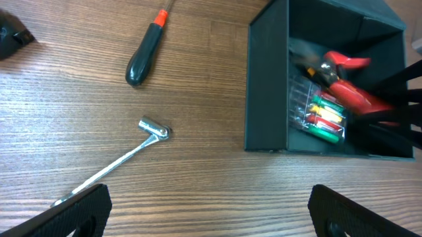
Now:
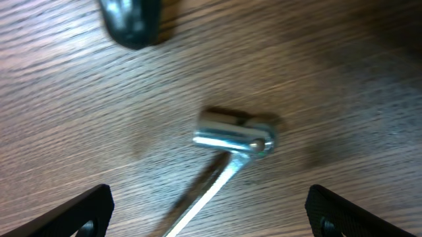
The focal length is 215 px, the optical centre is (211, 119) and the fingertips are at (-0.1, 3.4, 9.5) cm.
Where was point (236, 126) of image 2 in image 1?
[156, 124]
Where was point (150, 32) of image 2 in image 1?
[139, 81]
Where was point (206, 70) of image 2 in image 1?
[151, 103]
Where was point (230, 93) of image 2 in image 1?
[157, 115]
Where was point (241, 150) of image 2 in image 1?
[155, 133]
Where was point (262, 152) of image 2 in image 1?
[164, 135]
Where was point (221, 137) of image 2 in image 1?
[149, 125]
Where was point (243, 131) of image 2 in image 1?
[158, 126]
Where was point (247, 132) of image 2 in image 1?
[160, 126]
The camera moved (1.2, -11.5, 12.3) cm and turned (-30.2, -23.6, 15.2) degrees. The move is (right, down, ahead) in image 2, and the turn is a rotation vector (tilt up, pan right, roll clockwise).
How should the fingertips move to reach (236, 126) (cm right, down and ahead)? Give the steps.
Same point in image 1: (156, 124)
Lens distortion: small
With the camera's turn undone = (156, 124) rotated by (30.2, 23.6, -15.2) degrees = (233, 5)
Parallax in y = 5 - 126 = -121 px
Pixels from centre = 5 - 119 = -114 px
Depth = (focal length * move down - pixels from centre * move ahead) / parallax = (215 * (-11.5) - (-114) * 12.3) / (-121) = (-2472.5 - (-1402.2)) / (-121) = -1070.3 / (-121) = 8.8 cm
Right of the camera = (x - centre x) * depth / focal length = (236 - 211) * 8.8 / 215 = 1.0 cm
Down from the camera = (y - centre y) * depth / focal length = (126 - 119) * 8.8 / 215 = 0.3 cm
Offset = (right, down, depth) - fingertips = (1.0, 0.3, 8.8) - (-0.1, 3.4, 9.5) = (1.1, -3.1, -0.7) cm
If I closed now, would that point be between the fingertips? no
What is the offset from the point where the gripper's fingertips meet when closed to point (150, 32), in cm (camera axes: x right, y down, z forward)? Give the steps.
Same point in image 1: (139, 81)
Lens distortion: small
With the camera's turn undone = (139, 81) rotated by (30.2, 23.6, -15.2) degrees = (199, -40)
Parallax in y = -40 - 32 = -72 px
Pixels from centre = -40 - 119 = -159 px
Depth = (focal length * move down - pixels from centre * move ahead) / parallax = (215 * (-11.5) - (-159) * 12.3) / (-72) = (-2472.5 - (-1955.7)) / (-72) = -516.8 / (-72) = 7.2 cm
Right of the camera = (x - centre x) * depth / focal length = (150 - 211) * 7.2 / 215 = -2.0 cm
Down from the camera = (y - centre y) * depth / focal length = (32 - 119) * 7.2 / 215 = -2.9 cm
Offset = (right, down, depth) - fingertips = (-2.0, -2.9, 7.2) - (-0.1, 3.4, 9.5) = (-1.9, -6.3, -2.3) cm
If I closed now, would that point be between the fingertips? no
